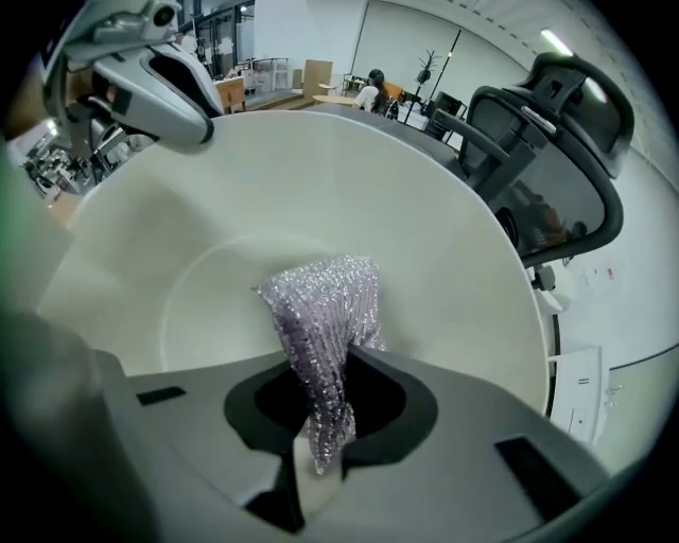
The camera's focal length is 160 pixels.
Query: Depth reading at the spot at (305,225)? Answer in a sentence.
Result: The spot at (305,225) sits about 12.9 cm away.
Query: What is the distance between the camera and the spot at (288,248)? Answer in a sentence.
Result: It's roughly 13.0 cm from the lens.
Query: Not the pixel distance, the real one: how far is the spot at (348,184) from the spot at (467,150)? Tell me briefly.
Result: Roughly 58.1 cm.
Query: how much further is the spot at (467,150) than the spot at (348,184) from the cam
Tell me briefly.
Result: 25.1 cm more distance.
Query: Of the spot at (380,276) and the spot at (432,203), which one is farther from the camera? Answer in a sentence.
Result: It's the spot at (380,276).
